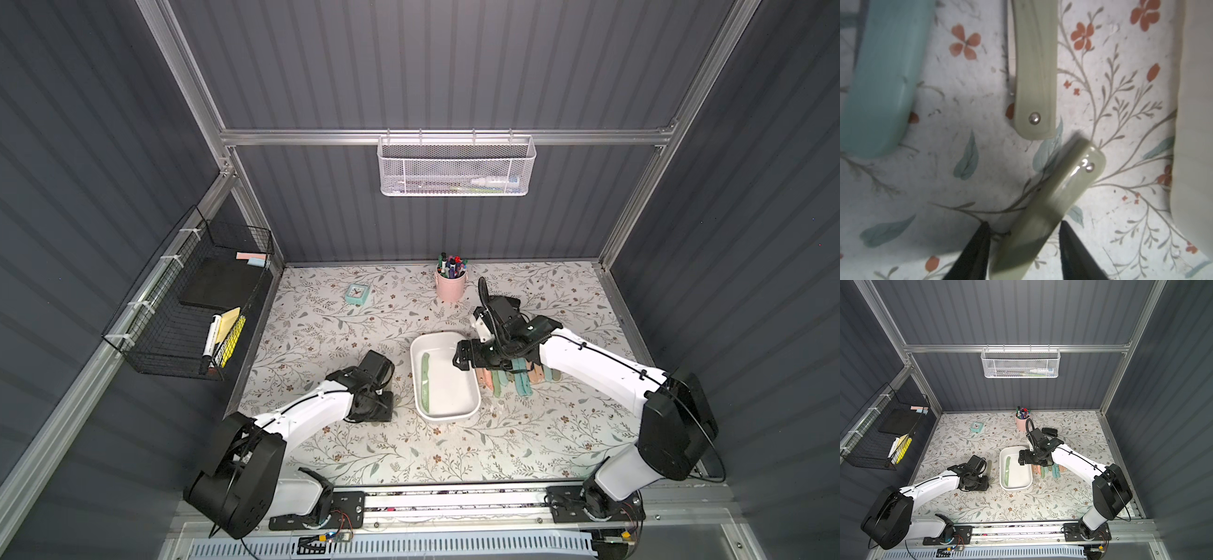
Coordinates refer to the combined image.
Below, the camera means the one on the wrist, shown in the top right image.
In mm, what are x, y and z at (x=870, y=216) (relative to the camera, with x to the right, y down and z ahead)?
(-84, 38, 82)

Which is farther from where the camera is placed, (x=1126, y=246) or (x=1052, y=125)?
(x=1126, y=246)

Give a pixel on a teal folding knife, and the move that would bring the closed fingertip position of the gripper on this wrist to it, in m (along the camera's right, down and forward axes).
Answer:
[882,80], offset (-0.059, -0.074, -0.030)

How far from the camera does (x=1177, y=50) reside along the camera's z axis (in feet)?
0.29

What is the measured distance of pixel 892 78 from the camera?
0.07 metres

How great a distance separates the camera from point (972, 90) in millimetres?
77

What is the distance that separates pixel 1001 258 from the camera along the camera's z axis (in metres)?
0.09

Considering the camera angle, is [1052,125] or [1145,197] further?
[1145,197]

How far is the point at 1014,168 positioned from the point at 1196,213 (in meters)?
0.10

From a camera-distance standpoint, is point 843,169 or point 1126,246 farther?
point 1126,246

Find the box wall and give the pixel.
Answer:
(1211,121)

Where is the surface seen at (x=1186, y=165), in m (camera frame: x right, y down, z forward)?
(0.091, 0.013, 0.091)

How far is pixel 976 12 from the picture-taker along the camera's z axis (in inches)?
2.74

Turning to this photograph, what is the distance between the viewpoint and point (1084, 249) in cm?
7.3

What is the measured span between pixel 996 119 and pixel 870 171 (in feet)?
0.22

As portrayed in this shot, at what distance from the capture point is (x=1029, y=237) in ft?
0.29

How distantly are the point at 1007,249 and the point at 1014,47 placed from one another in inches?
3.98

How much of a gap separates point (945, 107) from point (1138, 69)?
0.11m

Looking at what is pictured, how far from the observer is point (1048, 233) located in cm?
9.2
